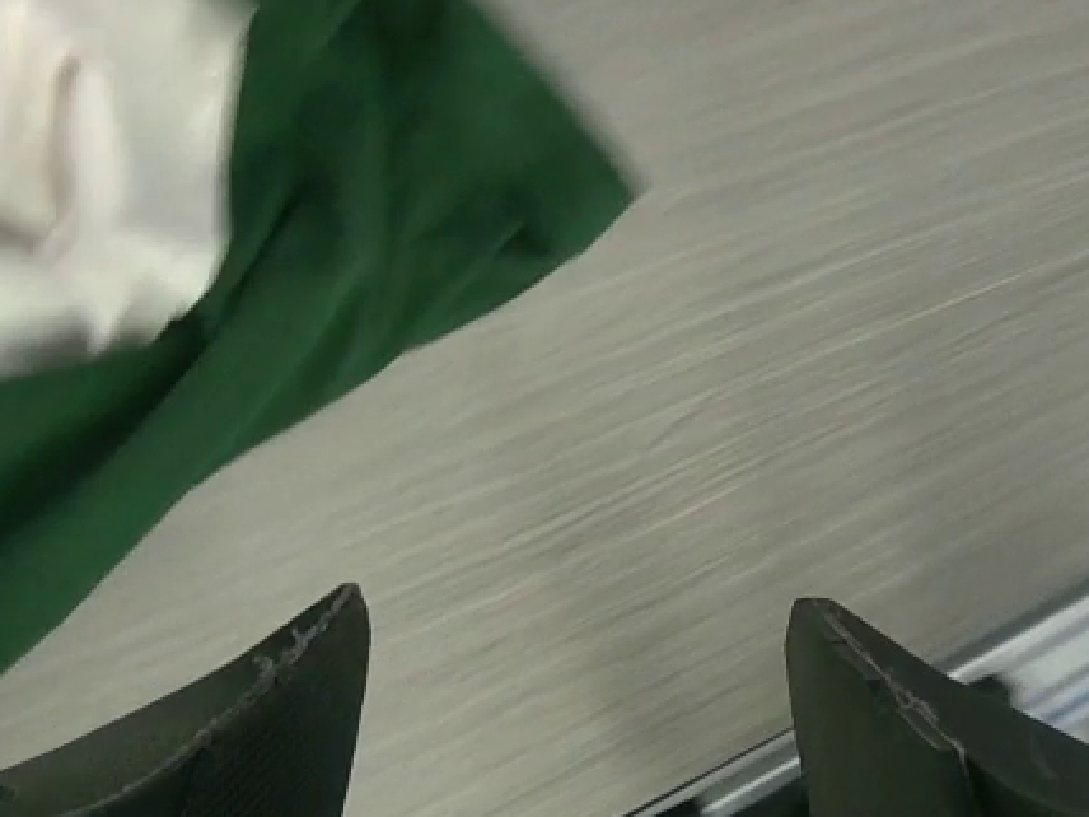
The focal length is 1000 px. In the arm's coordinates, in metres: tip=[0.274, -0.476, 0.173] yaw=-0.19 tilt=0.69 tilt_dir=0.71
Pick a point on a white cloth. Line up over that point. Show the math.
White cloth: pixel (13, 44)
Going straight down, the gripper lands at: (344, 389)
Offset right in the picture ≈ -0.065 m
Offset up in the picture ≈ 0.084 m
Picture right, in the arm's axes = (cos(yaw), sin(yaw)) = (cos(-0.19), sin(-0.19)) = (0.982, -0.189)
Picture up, in the arm's axes = (-sin(yaw), cos(yaw)) = (0.189, 0.982)
Move = offset right × picture right + offset up × picture up = -0.065 × (0.982, -0.189) + 0.084 × (0.189, 0.982) = (-0.048, 0.095) m
Target = tip + move = (0.274, -0.476) + (-0.048, 0.095) = (0.226, -0.381) m
Length of the move = √((-0.048)² + 0.095²) = 0.106 m
Lined up to begin with (within 0.02 m)? 0.106 ≥ 0.02, so no
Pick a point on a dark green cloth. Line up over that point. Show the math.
Dark green cloth: pixel (416, 176)
Going straight down, the gripper lands at: (344, 389)
Offset right in the picture ≈ 0.021 m
Offset up in the picture ≈ 0.055 m
Picture right, in the arm's axes = (cos(yaw), sin(yaw)) = (cos(-0.19), sin(-0.19)) = (0.982, -0.189)
Picture up, in the arm's axes = (-sin(yaw), cos(yaw)) = (0.189, 0.982)
Move = offset right × picture right + offset up × picture up = 0.021 × (0.982, -0.189) + 0.055 × (0.189, 0.982) = (0.031, 0.050) m
Target = tip + move = (0.274, -0.476) + (0.031, 0.050) = (0.305, -0.426) m
Length of the move = √(0.031² + 0.050²) = 0.059 m
Lined up to begin with (within 0.02 m)? 0.059 ≥ 0.02, so no
